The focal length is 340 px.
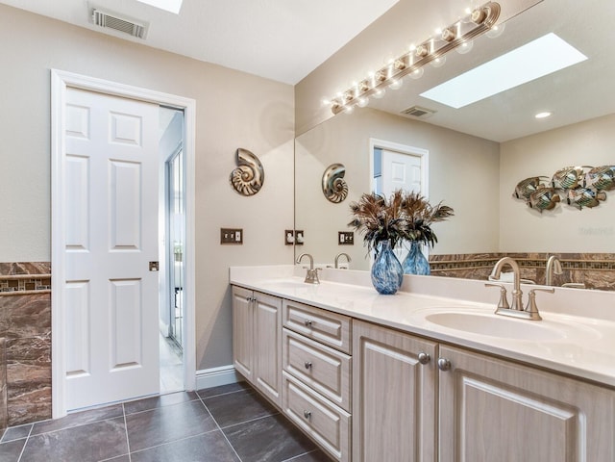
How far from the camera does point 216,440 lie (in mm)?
1842

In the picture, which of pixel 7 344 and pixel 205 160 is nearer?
pixel 7 344

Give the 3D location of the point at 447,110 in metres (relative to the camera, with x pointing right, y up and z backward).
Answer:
(0.71, 0.61, -1.75)

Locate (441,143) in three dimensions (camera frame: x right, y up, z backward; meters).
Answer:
(0.70, 0.45, -1.80)

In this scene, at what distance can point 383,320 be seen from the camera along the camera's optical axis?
1.24 meters

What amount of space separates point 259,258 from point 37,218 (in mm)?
1442

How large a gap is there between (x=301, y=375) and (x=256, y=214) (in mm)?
1391

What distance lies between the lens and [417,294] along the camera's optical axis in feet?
6.04

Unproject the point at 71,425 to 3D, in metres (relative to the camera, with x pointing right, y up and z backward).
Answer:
(-1.37, -1.13, -1.99)

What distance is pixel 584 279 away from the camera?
4.08 feet

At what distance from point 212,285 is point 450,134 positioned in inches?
73.9

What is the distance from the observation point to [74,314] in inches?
85.2

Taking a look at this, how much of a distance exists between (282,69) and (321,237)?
1.34 m

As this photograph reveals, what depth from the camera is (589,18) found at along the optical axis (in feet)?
4.02

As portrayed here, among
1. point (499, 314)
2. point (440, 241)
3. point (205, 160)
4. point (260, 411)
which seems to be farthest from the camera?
point (205, 160)

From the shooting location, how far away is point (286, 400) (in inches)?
72.4

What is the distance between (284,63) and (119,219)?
1.64 metres

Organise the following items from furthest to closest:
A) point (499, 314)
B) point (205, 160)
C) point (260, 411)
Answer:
point (205, 160) > point (260, 411) > point (499, 314)

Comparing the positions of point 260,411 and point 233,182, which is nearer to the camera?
point 260,411

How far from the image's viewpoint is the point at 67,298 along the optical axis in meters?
2.15

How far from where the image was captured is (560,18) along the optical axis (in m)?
1.30

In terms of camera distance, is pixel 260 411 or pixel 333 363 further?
pixel 260 411

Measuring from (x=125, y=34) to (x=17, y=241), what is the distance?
56.5 inches
